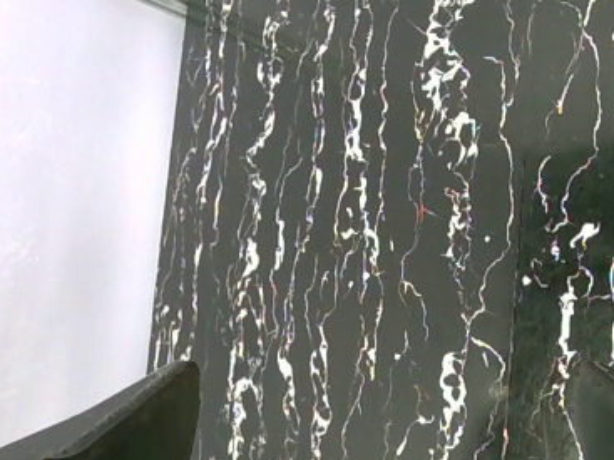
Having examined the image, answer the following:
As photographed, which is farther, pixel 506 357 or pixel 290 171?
pixel 290 171

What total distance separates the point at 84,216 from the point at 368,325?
0.507 m

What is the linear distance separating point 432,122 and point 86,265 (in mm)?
561

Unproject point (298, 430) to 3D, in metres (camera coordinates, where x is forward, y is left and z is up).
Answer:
(0.619, 0.008, -0.192)

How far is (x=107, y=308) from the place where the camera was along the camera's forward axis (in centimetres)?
92.8

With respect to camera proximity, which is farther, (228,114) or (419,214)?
(228,114)

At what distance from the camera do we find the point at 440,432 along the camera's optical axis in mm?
479

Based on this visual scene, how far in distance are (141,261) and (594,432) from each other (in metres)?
0.881

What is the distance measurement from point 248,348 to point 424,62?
13.66 inches

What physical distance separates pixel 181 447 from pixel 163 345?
75.9cm

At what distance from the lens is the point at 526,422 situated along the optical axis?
42.2cm

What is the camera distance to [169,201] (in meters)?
0.928

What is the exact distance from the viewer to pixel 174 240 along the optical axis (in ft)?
2.935

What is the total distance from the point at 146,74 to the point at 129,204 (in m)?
0.190

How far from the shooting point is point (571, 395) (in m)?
0.398

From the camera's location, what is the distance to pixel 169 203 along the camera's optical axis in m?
0.927

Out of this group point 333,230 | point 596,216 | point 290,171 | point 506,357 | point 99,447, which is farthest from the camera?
point 290,171

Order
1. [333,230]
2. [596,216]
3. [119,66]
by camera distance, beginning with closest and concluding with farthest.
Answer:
[596,216], [333,230], [119,66]

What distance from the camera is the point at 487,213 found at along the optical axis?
481mm

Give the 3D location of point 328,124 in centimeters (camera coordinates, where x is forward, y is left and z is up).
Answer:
(66.3, -2.3, 10.3)

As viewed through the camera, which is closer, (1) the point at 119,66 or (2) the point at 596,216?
(2) the point at 596,216

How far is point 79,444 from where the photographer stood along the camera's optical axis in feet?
0.320

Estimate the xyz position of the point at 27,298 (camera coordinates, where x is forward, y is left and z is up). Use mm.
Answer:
(872, 351, -89)
